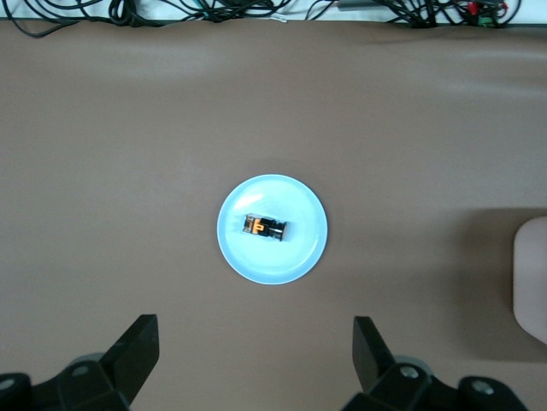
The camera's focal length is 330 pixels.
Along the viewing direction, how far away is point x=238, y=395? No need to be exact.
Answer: About 0.58 metres.
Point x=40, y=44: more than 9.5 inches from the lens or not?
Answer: Yes.
